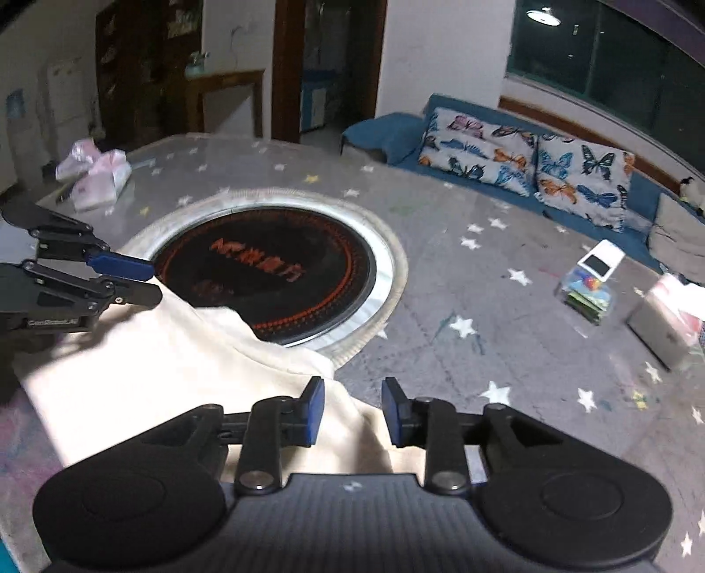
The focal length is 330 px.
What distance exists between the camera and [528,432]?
0.07 meters

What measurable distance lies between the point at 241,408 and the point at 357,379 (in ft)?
0.27

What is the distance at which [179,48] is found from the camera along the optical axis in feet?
7.04

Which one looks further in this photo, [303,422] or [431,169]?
[431,169]

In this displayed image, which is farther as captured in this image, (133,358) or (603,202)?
(603,202)

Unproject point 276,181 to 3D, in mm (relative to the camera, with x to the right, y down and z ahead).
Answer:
(-115, -185, 459)

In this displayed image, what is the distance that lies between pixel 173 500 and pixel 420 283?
282mm

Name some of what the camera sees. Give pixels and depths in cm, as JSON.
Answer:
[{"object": "cream garment", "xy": [168, 366], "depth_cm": 19.1}]

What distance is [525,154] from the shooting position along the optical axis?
1.49m

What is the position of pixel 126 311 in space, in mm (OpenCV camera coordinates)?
(-181, 5, 217)

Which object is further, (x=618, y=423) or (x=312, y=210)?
(x=312, y=210)

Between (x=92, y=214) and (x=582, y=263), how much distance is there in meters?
0.71

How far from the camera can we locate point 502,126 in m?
1.51

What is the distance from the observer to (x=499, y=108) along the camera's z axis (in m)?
1.66

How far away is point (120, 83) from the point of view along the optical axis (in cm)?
253.0

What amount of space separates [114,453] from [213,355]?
155mm

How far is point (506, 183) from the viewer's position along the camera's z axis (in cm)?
145.7

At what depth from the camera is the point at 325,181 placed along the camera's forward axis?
1.540ft
